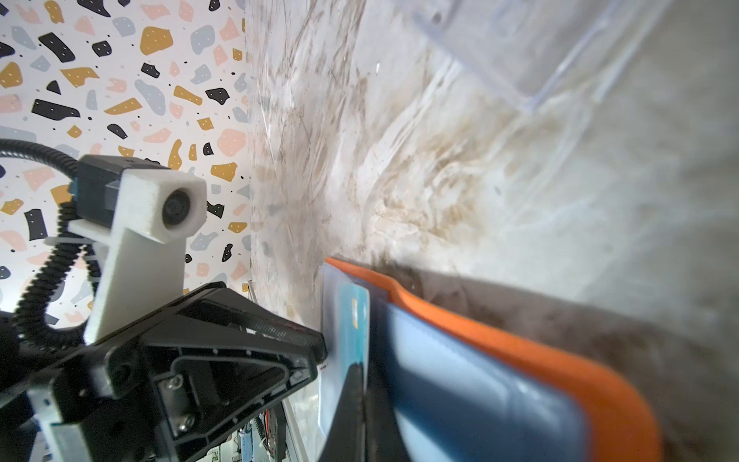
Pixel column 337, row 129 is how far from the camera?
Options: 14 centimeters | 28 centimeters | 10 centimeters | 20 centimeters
14 centimeters
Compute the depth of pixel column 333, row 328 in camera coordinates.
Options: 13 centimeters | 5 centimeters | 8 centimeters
13 centimeters
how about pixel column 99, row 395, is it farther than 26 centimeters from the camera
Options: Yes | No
No
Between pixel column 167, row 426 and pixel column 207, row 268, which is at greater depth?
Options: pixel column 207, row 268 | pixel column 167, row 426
pixel column 207, row 268
